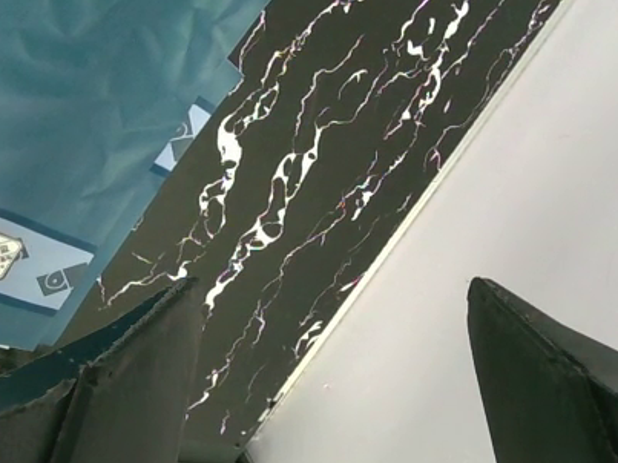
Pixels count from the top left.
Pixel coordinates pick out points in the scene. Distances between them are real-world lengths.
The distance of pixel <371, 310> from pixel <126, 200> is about 25.8 centimetres.
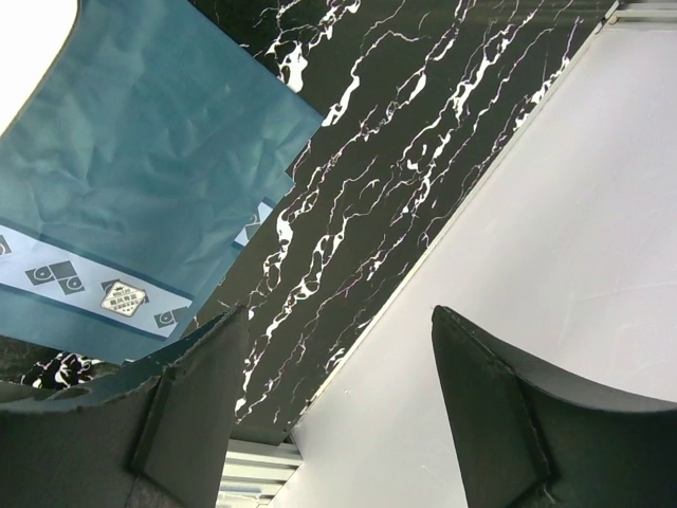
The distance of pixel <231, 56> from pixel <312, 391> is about 39.4 centimetres.
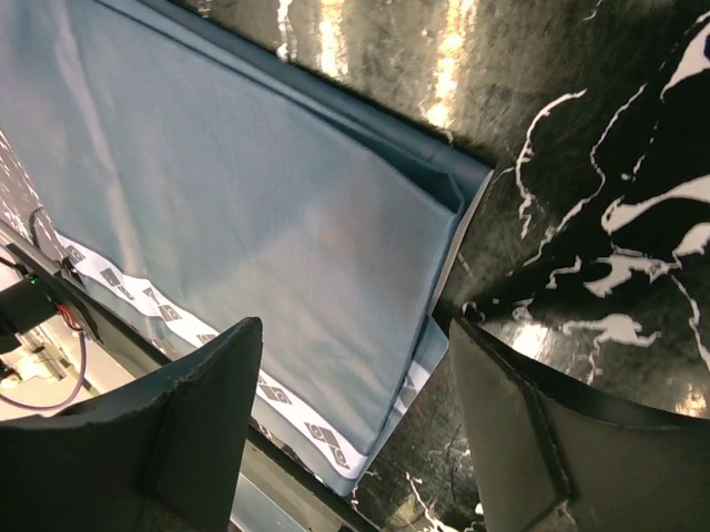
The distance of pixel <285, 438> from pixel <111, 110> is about 25.5 centimetres.
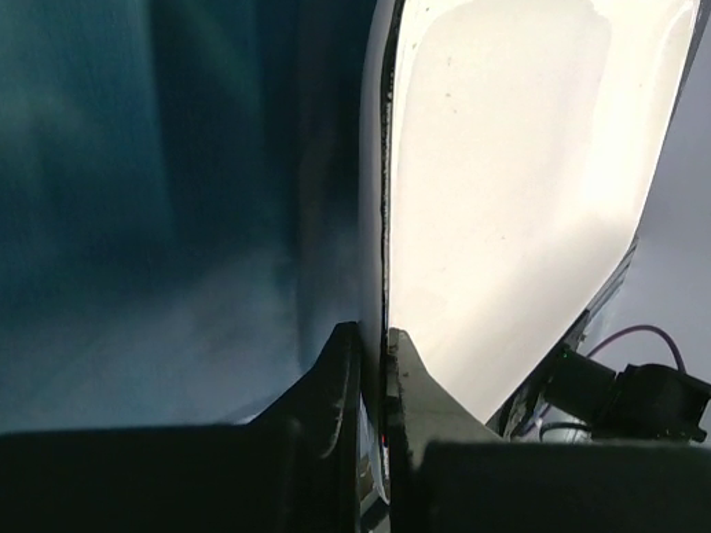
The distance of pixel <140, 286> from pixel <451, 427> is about 9.6 centimetres.
